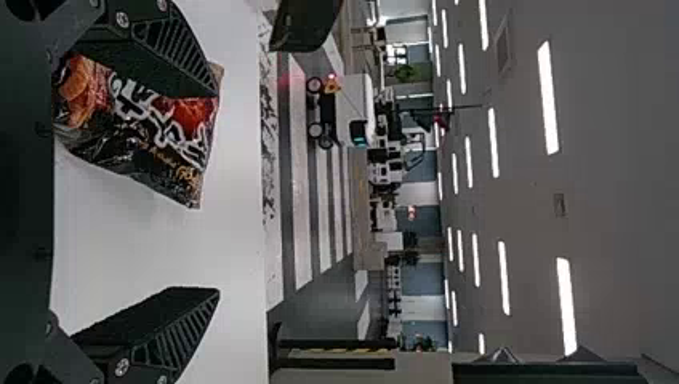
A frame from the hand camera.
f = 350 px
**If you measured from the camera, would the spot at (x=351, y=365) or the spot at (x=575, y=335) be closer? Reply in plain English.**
Of the spot at (x=351, y=365) and the spot at (x=575, y=335), the one in front from the camera's view is the spot at (x=351, y=365).

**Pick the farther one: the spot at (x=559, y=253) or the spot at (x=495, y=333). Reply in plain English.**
Between the spot at (x=559, y=253) and the spot at (x=495, y=333), the greater distance from the camera belongs to the spot at (x=495, y=333).

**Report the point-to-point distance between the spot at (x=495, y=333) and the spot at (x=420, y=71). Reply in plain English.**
The spot at (x=495, y=333) and the spot at (x=420, y=71) sit about 7.12 m from each other.

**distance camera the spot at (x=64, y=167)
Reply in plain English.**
From the viewpoint of this photo, the spot at (x=64, y=167) is 0.27 m away.

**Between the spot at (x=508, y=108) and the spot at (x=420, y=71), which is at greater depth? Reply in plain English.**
Depth comparison of the spot at (x=508, y=108) and the spot at (x=420, y=71): the farther is the spot at (x=420, y=71).

